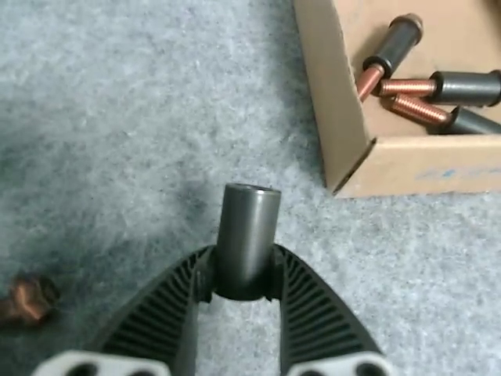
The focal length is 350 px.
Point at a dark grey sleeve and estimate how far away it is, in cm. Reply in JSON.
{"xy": [248, 230], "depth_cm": 11.4}
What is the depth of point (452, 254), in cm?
16.7
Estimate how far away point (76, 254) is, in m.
0.145
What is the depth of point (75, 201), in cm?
15.4
